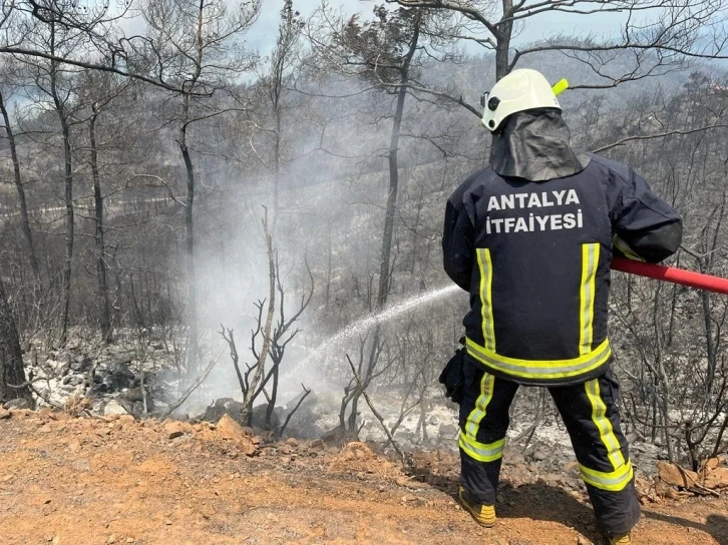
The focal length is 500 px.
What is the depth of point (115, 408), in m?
7.797
